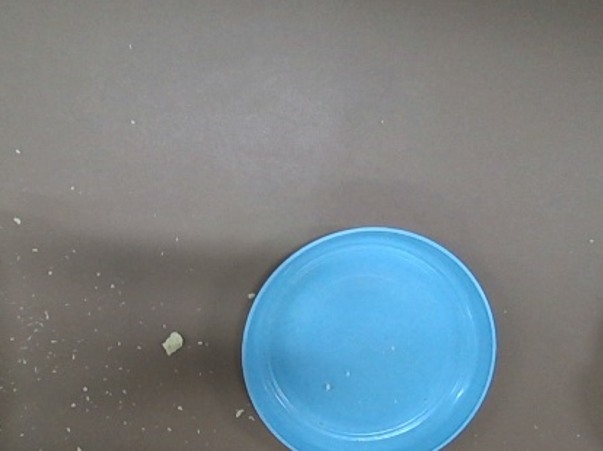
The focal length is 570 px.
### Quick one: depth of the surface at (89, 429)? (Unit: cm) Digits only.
44.8

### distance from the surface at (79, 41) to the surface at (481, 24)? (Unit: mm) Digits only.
307

